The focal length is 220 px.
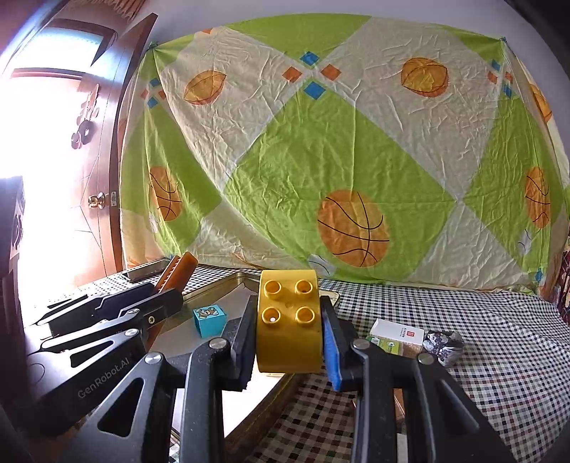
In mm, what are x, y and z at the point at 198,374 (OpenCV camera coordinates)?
(-29, 43, 59)

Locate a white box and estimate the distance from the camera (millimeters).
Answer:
(397, 335), 247 millimeters

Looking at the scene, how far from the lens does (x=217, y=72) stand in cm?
43.5

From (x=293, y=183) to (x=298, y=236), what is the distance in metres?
0.116

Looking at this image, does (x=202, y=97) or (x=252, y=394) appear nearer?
(x=252, y=394)

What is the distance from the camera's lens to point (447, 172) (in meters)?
0.353

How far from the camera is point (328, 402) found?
0.176 metres

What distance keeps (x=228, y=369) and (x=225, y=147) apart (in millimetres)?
506

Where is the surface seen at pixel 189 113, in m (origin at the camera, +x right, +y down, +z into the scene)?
(-0.269, -0.361, 0.475)

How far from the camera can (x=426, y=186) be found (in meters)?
0.374

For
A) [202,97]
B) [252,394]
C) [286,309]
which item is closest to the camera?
[286,309]

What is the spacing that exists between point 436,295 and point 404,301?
0.332 ft

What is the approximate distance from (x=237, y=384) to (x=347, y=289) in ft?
1.368

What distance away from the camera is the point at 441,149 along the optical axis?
13.64 inches

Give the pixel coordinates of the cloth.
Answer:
[499, 338]

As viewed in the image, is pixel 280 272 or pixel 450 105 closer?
pixel 280 272

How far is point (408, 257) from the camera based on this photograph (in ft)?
1.360

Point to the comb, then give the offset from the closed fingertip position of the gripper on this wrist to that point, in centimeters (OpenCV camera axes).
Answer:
(178, 271), offset (-8.9, -1.5, 3.2)

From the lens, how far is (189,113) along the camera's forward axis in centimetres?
47.5

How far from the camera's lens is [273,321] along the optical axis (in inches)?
3.77

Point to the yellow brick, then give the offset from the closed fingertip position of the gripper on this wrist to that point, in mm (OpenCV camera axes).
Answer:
(289, 324), offset (0, 0, -32)
